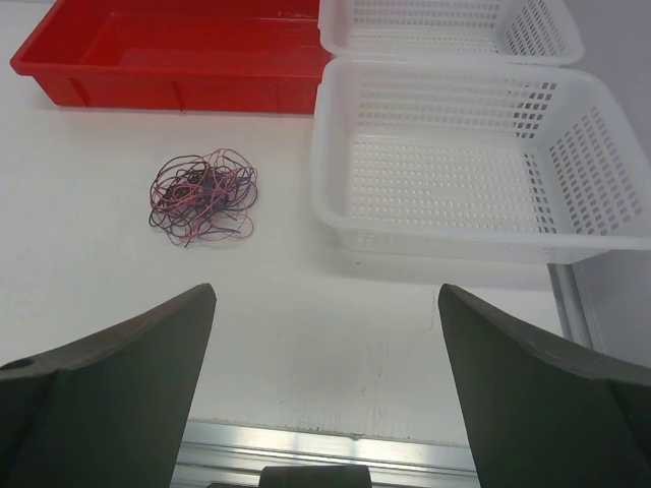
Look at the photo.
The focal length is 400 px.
Input: What depth does the camera see the point at (467, 461) at?
[A] 0.592 m [B] 0.367 m [C] 0.228 m [D] 0.141 m
Output: B
Input: What depth does the camera see the point at (626, 138) at?
[A] 0.435 m [B] 0.285 m
Output: A
Input: What depth does the camera see the point at (524, 228) at?
[A] 0.118 m [B] 0.492 m [C] 1.003 m [D] 0.241 m
Output: B
Input: What depth does the camera see the point at (572, 228) at?
[A] 0.484 m [B] 0.223 m
Output: A
Input: What depth does the camera see the point at (460, 192) at?
[A] 0.521 m [B] 1.733 m [C] 0.951 m [D] 0.286 m
Output: A
